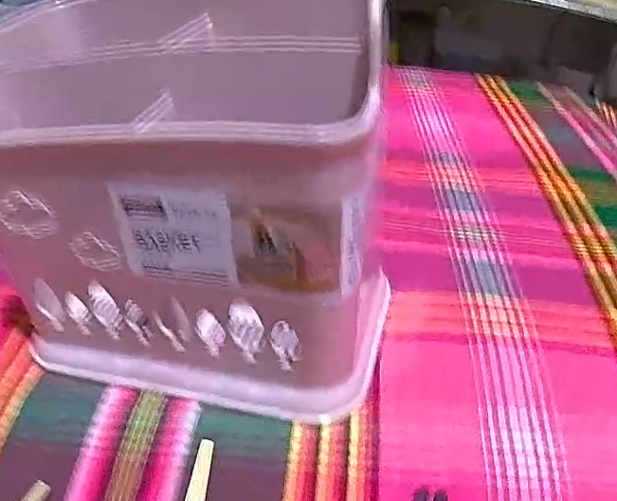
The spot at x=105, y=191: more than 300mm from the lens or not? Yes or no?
No
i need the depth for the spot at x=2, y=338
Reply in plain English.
Approximately 247mm.
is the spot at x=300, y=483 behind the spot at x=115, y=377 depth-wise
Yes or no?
No
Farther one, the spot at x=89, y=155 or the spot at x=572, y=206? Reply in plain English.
I think the spot at x=572, y=206.
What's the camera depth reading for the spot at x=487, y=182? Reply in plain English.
About 356mm from the camera.
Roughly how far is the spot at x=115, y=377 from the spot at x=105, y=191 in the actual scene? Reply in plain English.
~87mm
